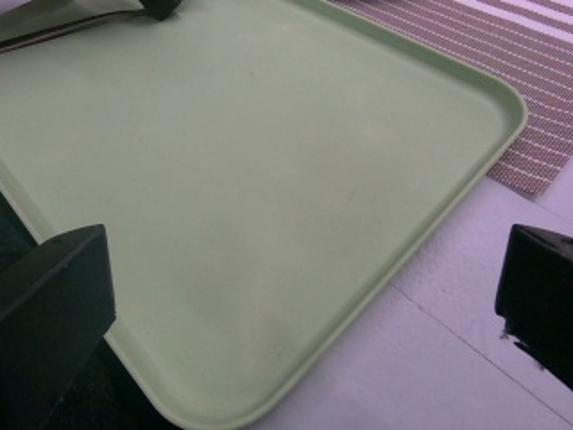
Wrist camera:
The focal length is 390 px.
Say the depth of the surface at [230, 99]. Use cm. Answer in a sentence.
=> The depth at the surface at [230, 99] is 26.7 cm.
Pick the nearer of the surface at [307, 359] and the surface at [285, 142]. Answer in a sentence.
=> Of the surface at [307, 359] and the surface at [285, 142], the lower depth value goes to the surface at [307, 359].
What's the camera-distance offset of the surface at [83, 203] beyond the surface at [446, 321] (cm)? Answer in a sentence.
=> The offset in depth of the surface at [83, 203] relative to the surface at [446, 321] is 3.9 cm.
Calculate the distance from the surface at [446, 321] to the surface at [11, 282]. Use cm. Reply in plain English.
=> Straight-line distance, the surface at [446, 321] to the surface at [11, 282]: 17.5 cm.
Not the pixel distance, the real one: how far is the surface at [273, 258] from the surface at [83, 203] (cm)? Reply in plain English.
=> Straight-line distance, the surface at [273, 258] to the surface at [83, 203]: 11.9 cm.
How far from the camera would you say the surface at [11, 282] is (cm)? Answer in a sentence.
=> The distance between the lens and the surface at [11, 282] is 6.3 cm.
